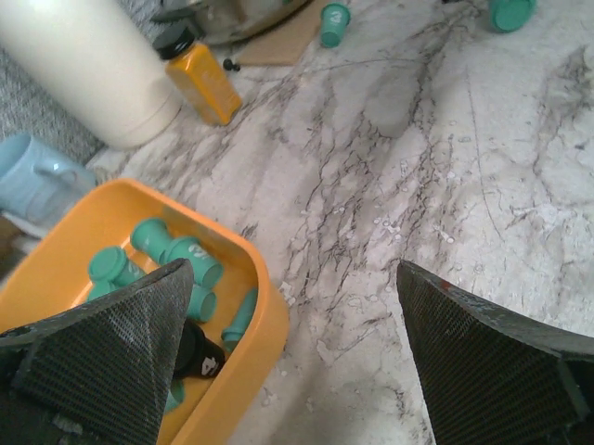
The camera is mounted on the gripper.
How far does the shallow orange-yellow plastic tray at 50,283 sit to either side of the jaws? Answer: Left 219 millimeters.
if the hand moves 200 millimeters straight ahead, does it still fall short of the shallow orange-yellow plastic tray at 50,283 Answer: No.
